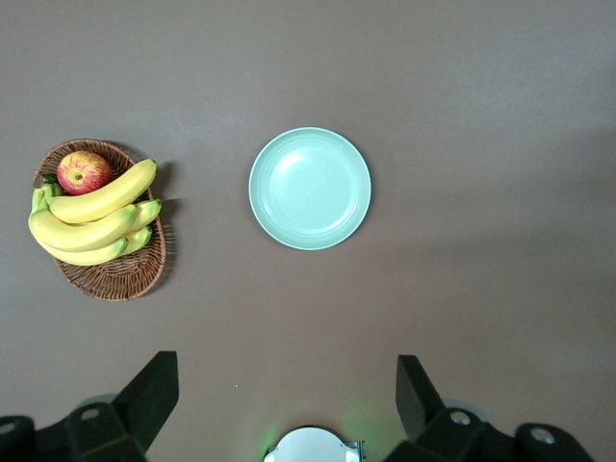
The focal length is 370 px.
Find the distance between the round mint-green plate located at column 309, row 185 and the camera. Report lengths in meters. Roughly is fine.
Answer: 0.62 m
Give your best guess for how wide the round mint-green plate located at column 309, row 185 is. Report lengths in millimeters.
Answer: 197 mm
